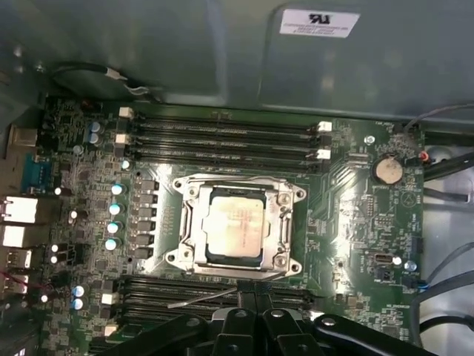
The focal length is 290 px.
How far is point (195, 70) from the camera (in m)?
0.181
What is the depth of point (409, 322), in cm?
21.8
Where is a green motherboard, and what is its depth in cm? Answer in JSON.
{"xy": [358, 242], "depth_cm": 22.6}
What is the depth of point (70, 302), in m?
0.224
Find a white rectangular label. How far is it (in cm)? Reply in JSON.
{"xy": [306, 22], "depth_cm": 12.3}
